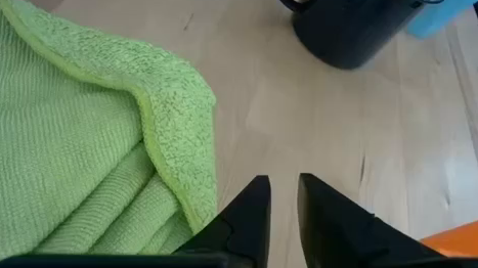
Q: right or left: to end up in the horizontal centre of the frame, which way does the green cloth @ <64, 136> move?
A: Right.
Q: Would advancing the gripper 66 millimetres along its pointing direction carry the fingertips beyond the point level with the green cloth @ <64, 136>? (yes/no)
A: Yes.
